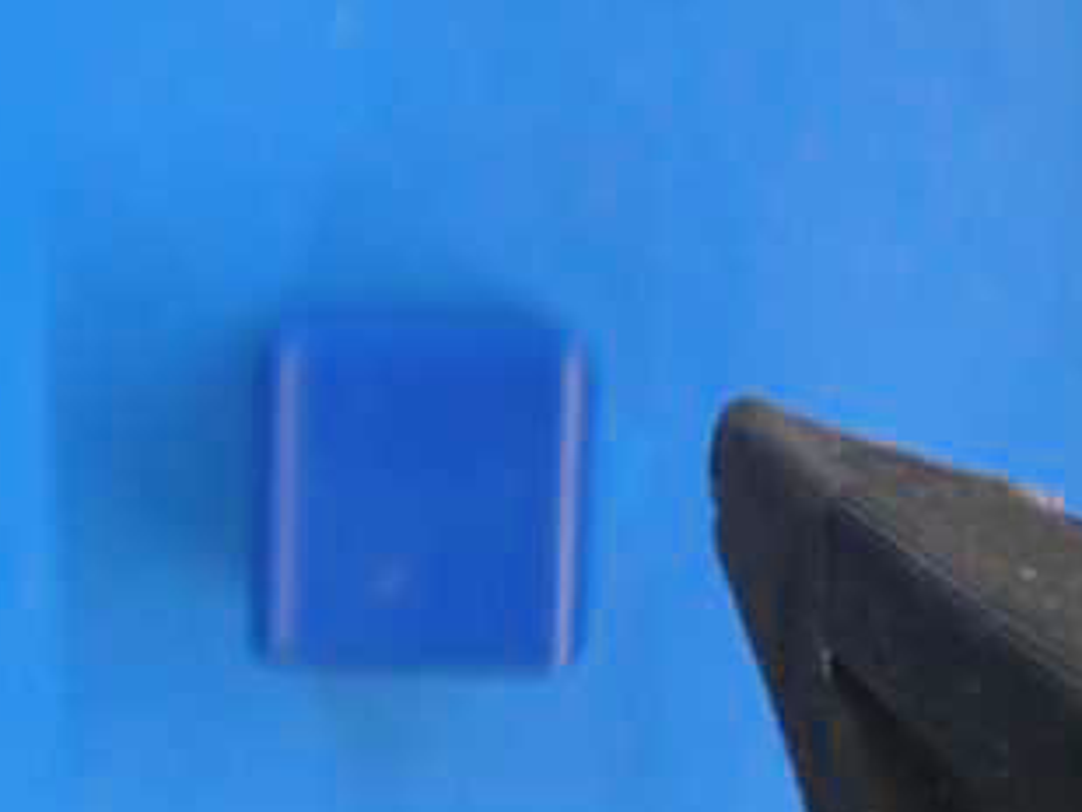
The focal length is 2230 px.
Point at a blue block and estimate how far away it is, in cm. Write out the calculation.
Pixel: (425, 491)
Opposite edges: (252, 485), (584, 493)
Apparent size = sqrt((584 - 252)**2 + (493 - 485)**2) = 332 px
Actual size ~ 4.0 cm
Distance from the camera = focal length * actual size / apparent size = 2230 * 4.0 / 332 = 26.9 cm
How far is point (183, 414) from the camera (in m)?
0.30
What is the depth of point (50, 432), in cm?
30.2
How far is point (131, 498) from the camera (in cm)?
30.3
